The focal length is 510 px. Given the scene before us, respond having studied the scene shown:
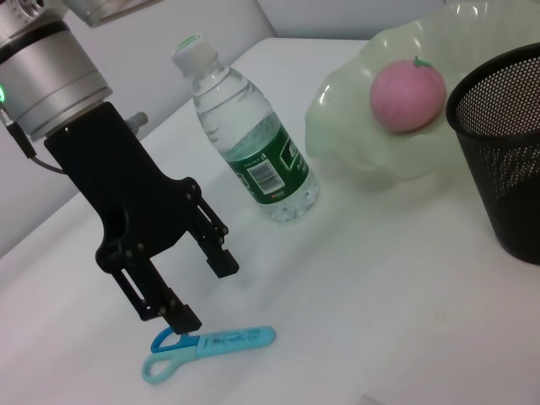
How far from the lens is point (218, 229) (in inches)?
15.43

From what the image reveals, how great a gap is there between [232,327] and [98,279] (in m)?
0.237

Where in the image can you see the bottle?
(251,160)

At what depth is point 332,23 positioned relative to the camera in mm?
730

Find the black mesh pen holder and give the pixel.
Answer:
(506, 152)

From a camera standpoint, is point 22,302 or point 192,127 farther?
point 192,127

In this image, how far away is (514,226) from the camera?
30.2 centimetres

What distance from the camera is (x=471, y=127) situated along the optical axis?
1.021ft

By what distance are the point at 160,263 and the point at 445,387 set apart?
1.083 ft

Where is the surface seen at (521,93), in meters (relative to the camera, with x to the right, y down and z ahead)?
(0.147, -0.066, 0.309)

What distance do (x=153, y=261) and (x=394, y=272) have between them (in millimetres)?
281

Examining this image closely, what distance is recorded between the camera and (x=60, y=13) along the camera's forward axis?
0.302 m

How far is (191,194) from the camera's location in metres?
0.348

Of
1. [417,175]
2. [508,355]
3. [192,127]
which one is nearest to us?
[508,355]

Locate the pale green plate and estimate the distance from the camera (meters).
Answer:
[354,147], 0.475 meters

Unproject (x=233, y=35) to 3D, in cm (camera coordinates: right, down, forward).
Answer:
(-7.2, -28.7, 87.4)

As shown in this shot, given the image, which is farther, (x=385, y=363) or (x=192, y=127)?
(x=192, y=127)

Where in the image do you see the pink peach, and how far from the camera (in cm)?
[407,89], 43.8 cm

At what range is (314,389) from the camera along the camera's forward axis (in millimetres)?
329

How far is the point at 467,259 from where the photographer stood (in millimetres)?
341

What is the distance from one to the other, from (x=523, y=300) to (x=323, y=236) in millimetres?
170
